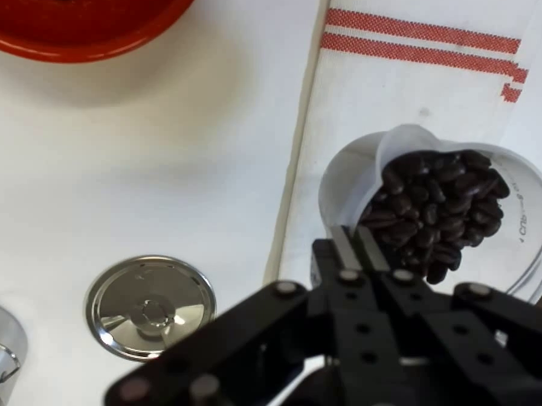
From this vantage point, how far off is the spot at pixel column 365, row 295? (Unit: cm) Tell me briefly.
Roughly 12.0 centimetres from the viewpoint.
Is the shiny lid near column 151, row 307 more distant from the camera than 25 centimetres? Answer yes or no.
yes
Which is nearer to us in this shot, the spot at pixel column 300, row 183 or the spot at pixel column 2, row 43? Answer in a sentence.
The spot at pixel column 2, row 43 is the nearer one.
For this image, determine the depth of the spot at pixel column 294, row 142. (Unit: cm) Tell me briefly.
31.3 centimetres or so.
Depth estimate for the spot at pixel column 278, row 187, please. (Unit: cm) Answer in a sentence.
It's 32.2 centimetres away.
